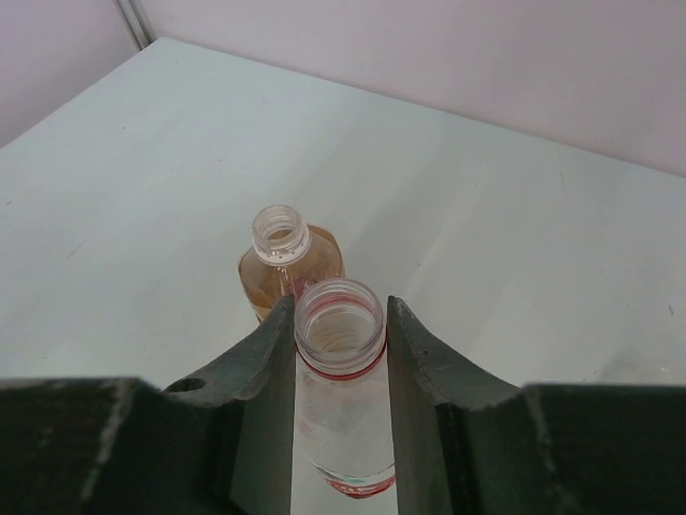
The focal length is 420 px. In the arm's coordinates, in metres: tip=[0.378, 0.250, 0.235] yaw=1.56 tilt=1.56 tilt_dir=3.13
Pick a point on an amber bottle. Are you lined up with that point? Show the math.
Amber bottle: pixel (284, 252)
Spot straight below the gripper: (344, 307)
Offset right in the image ≈ -0.036 m
Offset up in the image ≈ 0.061 m
Image right, in the arm's axes = (cos(yaw), sin(yaw)) = (cos(1.56), sin(1.56)) = (0.011, 1.000)
Image up, in the arm's axes = (-sin(yaw), cos(yaw)) = (-1.000, 0.011)
Move = offset right × image right + offset up × image up = -0.036 × (0.011, 1.000) + 0.061 × (-1.000, 0.011) = (-0.061, -0.035) m
Target = tip + move = (0.378, 0.250) + (-0.061, -0.035) = (0.317, 0.215) m
Distance to move = √((-0.061)² + (-0.035)²) = 0.070 m
Lined up (within 0.02 m)? 0.070 ≥ 0.02, so no
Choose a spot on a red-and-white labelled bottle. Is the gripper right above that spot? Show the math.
Red-and-white labelled bottle: pixel (343, 430)
Spot straight below the gripper: (344, 307)
Offset right in the image ≈ -0.005 m
Offset up in the image ≈ -0.030 m
Image right, in the arm's axes = (cos(yaw), sin(yaw)) = (cos(1.56), sin(1.56)) = (0.011, 1.000)
Image up, in the arm's axes = (-sin(yaw), cos(yaw)) = (-1.000, 0.011)
Move = offset right × image right + offset up × image up = -0.005 × (0.011, 1.000) + (-0.030) × (-1.000, 0.011) = (0.030, -0.005) m
Target = tip + move = (0.378, 0.250) + (0.030, -0.005) = (0.408, 0.245) m
Distance to move = √(0.030² + (-0.005)²) = 0.030 m
Lined up (within 0.02 m)? 0.030 ≥ 0.02, so no
